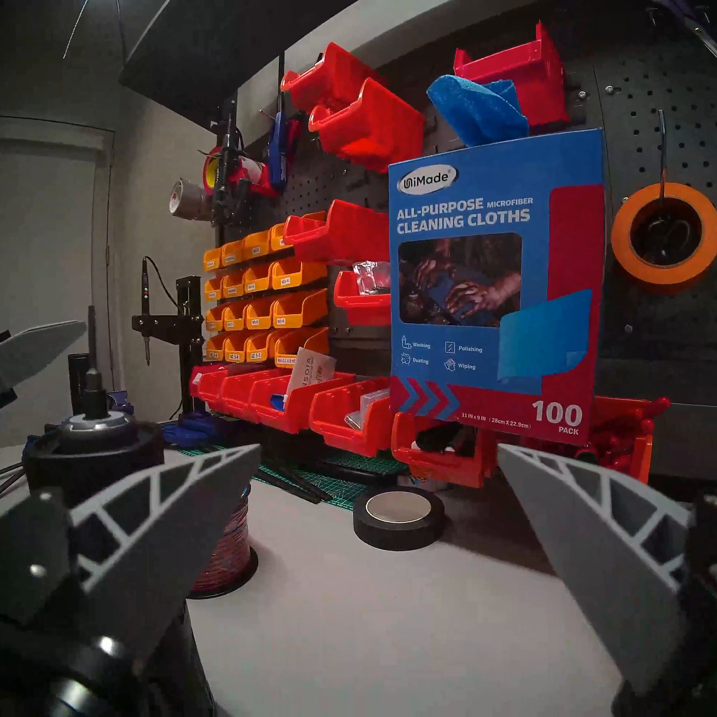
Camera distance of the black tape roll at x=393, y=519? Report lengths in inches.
15.7
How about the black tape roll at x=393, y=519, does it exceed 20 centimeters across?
no
